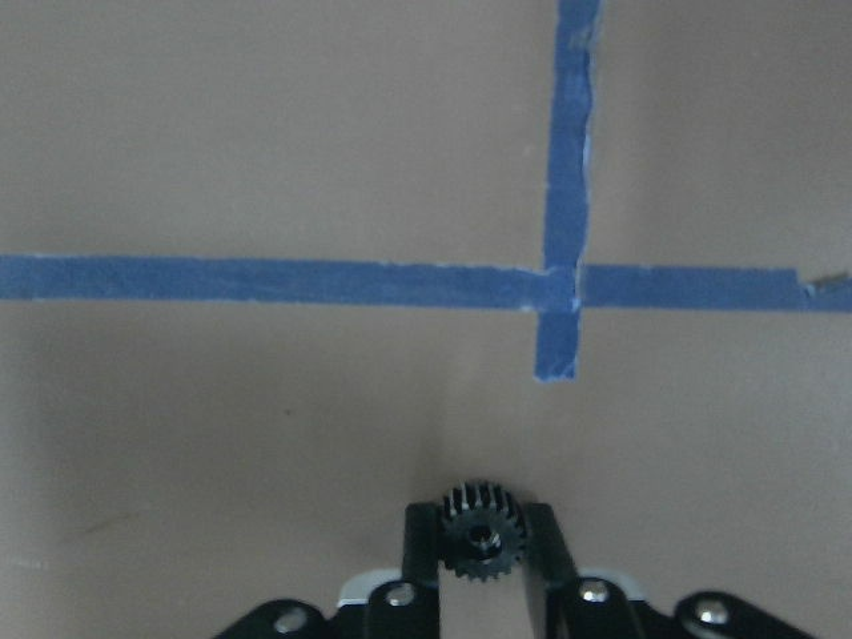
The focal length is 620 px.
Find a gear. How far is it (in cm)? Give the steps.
Position in the image: (483, 529)
Edges: (481, 482), (485, 578)
Size in the image = √((485 − 481)² + (578 − 482)²) = 96 px
Real size ≈ 2.2 cm
Distance from the camera = focal length × real size ÷ size in the image = 620 × 2.2 ÷ 96 = 14.2 cm
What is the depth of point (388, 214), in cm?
13.8
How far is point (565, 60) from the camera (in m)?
0.13
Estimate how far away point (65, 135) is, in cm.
13.3
